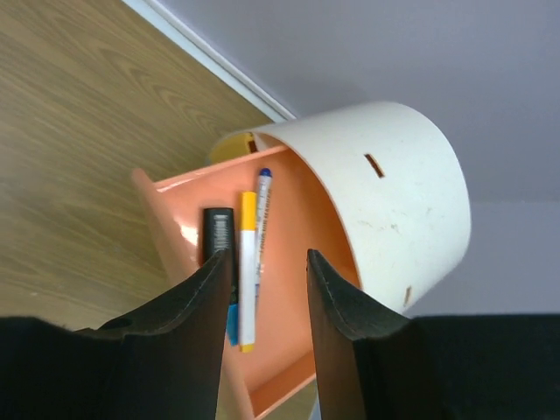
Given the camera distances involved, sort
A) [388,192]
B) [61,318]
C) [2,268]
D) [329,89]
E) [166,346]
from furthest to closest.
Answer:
[329,89] → [61,318] → [2,268] → [388,192] → [166,346]

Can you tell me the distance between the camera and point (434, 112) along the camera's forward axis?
401 millimetres

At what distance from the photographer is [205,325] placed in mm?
96

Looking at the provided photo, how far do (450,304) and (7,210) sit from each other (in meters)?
0.572

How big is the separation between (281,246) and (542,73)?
0.277m

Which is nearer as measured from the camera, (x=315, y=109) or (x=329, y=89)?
(x=329, y=89)

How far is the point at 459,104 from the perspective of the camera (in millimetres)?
373

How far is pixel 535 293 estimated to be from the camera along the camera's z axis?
43.8 cm

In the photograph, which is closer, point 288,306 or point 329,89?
point 288,306

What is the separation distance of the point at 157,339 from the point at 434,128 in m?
0.332

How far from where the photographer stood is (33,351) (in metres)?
0.036

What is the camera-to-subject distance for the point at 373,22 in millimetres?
328

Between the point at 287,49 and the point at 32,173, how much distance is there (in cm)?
31.1

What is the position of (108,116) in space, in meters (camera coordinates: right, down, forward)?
(-0.196, -0.107, 0.382)

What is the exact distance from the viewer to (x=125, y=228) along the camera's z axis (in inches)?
15.43

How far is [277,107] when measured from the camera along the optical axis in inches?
19.73

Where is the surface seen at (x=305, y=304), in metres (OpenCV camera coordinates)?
(0.021, 0.081, 0.302)

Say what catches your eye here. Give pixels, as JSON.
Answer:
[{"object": "orange drawer", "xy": [166, 219]}]
